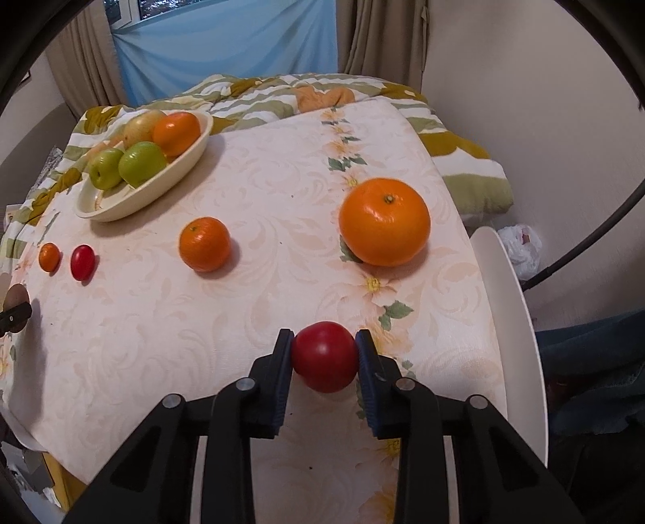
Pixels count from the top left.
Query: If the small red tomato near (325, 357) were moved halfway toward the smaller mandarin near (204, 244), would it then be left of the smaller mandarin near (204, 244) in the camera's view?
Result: no
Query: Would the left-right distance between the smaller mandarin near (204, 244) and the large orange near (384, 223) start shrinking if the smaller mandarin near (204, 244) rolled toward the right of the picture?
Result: yes
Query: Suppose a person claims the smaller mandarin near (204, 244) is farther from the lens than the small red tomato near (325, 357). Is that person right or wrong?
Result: right
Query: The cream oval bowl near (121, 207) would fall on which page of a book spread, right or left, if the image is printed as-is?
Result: left
